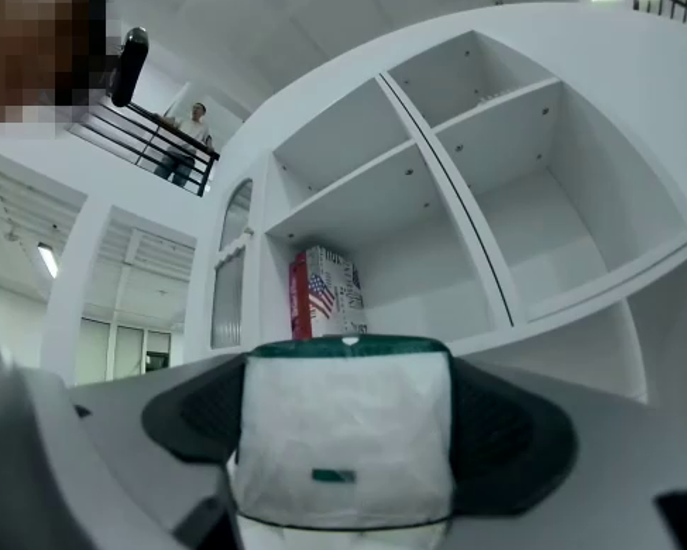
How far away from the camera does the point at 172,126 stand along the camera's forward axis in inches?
70.15

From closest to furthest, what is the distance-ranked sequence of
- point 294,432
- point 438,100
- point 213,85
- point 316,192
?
point 294,432 < point 438,100 < point 316,192 < point 213,85

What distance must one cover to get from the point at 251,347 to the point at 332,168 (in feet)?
2.039

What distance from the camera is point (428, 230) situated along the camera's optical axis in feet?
1.668

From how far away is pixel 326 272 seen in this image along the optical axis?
48.3 centimetres

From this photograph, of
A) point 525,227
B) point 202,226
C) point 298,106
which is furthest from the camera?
point 202,226

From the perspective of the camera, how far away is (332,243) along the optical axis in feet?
1.898

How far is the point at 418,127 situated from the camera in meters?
0.313

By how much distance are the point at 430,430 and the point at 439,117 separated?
74.7cm

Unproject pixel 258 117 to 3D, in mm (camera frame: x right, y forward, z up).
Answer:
(-846, 1703, 1517)

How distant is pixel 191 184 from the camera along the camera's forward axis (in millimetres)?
1996

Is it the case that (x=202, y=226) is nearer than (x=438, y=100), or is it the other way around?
(x=438, y=100)

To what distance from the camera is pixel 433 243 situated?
49.3cm

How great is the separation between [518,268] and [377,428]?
47.1cm

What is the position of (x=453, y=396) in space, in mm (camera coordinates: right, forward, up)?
(43, 73, -49)

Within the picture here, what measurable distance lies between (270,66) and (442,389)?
4545mm

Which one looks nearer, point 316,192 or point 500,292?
point 500,292

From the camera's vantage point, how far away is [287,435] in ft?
0.229

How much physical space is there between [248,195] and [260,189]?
3.21 inches

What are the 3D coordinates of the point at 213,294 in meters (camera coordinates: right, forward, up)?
(-0.377, 0.576, -0.060)

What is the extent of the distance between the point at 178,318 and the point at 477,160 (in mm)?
5937

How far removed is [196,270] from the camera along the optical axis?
1.463 m

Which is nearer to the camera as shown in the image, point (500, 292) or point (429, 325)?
point (500, 292)
